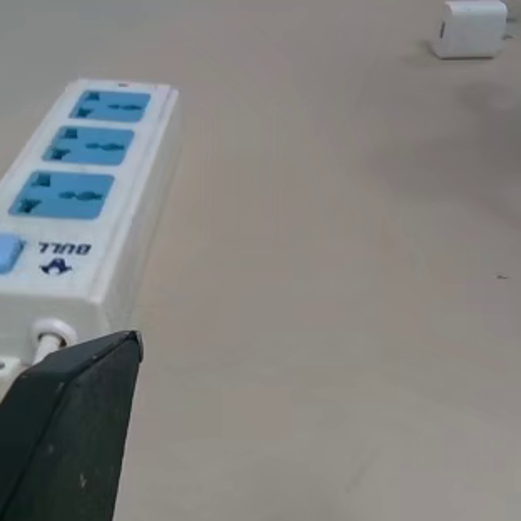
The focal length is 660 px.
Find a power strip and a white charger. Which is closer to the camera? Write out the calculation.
Power strip: pixel (42, 276), depth ≈ 21.0 cm
White charger: pixel (471, 30), depth ≈ 46.2 cm
Compare the depths: 21.0 < 46.2
Answer: power strip
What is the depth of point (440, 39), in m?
0.463
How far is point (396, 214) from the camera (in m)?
0.302
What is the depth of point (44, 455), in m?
0.067
